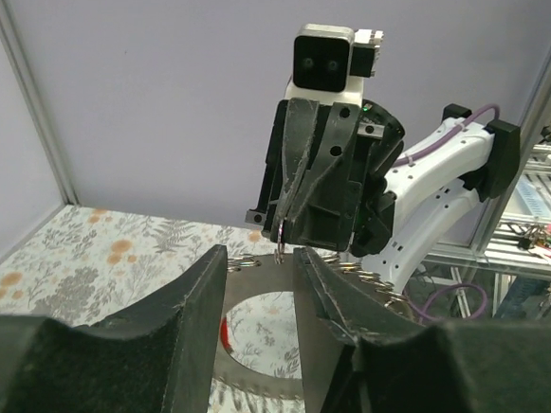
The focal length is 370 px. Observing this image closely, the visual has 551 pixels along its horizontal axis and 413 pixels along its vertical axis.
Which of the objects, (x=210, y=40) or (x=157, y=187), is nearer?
(x=210, y=40)

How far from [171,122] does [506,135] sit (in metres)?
0.64

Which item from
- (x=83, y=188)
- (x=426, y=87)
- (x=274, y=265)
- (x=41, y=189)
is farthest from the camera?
(x=83, y=188)

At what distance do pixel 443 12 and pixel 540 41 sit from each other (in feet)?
0.53

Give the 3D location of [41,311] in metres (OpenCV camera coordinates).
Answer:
(-0.437, 0.196, 0.670)

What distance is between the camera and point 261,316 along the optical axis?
0.67m

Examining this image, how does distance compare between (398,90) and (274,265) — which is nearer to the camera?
(274,265)

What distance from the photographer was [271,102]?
743 mm

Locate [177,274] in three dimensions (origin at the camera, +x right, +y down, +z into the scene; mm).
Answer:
(-201, 139, 752)

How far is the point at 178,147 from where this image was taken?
844mm

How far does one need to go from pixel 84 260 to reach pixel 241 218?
0.37m

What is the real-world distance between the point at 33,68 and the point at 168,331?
0.96 m

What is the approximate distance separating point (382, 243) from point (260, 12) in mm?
488

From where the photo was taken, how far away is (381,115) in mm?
328

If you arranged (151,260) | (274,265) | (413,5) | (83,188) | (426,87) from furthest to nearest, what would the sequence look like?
(83,188), (151,260), (426,87), (413,5), (274,265)

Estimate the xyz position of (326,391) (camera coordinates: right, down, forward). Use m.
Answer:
(0.011, 0.040, 0.080)

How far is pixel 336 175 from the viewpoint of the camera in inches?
9.83

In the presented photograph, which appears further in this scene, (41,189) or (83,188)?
(83,188)

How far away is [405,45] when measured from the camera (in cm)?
63.8

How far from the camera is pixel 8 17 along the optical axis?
29.04 inches

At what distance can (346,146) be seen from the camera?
0.24 m

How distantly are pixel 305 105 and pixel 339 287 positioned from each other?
0.592 ft

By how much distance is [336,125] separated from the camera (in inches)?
9.66
